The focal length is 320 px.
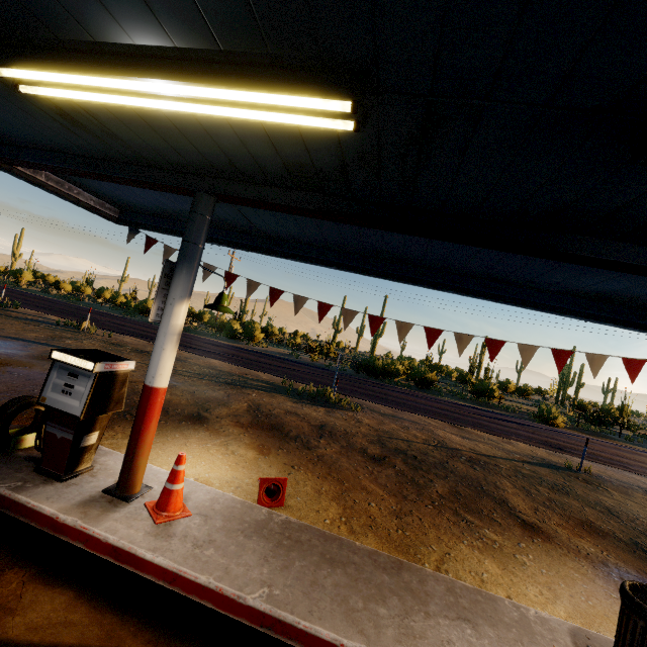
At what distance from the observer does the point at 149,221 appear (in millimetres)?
6988

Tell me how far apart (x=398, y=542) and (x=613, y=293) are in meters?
4.77

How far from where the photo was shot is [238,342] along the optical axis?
27.6 metres

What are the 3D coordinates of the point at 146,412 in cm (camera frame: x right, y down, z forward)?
(-219, 110, 399)

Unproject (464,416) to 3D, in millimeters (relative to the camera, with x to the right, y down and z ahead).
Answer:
(6968, 4571, 15984)

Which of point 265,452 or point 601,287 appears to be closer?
point 601,287

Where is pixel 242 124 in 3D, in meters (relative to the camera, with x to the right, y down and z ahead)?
(-0.70, -1.72, 2.80)

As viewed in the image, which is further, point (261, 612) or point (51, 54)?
point (261, 612)

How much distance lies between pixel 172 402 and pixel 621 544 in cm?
1008

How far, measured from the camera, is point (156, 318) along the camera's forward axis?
4.08 meters

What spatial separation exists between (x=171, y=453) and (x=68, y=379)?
7.89 ft

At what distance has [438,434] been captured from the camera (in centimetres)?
1096

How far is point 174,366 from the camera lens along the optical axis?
12.3 meters

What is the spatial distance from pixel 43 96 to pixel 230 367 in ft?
40.2

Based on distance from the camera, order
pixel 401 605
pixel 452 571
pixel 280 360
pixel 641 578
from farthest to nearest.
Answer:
pixel 280 360 > pixel 641 578 > pixel 452 571 > pixel 401 605

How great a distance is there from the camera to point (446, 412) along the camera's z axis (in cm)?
1550

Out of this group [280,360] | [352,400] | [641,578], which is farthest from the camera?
[280,360]

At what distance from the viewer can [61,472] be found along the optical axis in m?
3.99

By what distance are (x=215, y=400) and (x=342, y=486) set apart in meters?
4.73

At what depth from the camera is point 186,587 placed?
3.07 m

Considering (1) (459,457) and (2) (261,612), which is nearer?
(2) (261,612)

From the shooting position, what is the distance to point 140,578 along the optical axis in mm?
3127

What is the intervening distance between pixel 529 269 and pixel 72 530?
6321 millimetres
